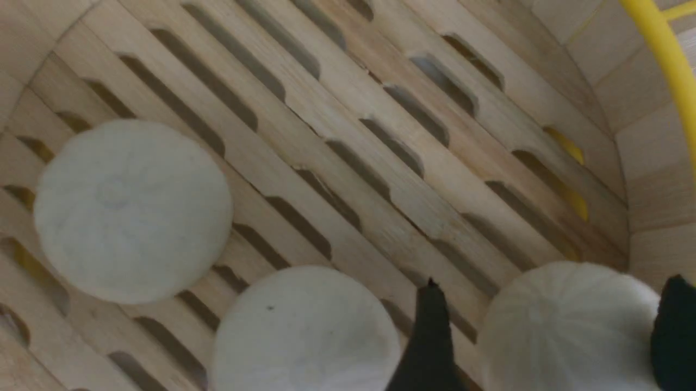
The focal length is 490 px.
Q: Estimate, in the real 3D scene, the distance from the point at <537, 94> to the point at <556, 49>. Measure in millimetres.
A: 20 millimetres or so.
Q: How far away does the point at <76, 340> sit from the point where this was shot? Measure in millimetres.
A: Depth: 157 millimetres.
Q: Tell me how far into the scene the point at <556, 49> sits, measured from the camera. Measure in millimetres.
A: Close to 179 millimetres.
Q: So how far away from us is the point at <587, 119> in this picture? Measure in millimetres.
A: Depth: 174 millimetres.
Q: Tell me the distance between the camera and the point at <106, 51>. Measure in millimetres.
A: It's about 172 millimetres away.
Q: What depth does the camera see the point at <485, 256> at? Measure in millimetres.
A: Approximately 166 millimetres.
